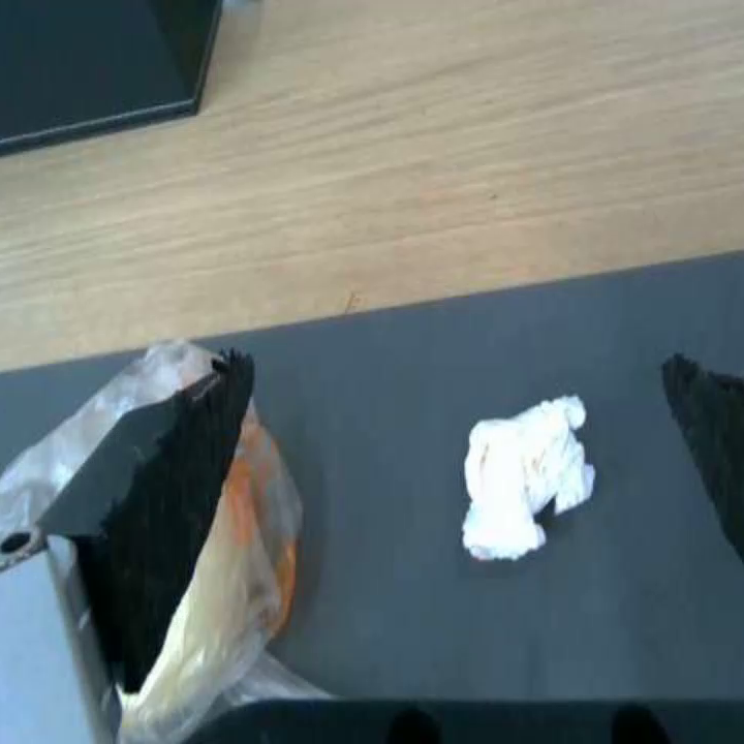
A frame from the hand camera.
For the tissue wad at (x=526, y=478), the width is 49 millimeters.
By my estimate, the tissue wad at (x=526, y=478) is 189 millimeters from the camera.
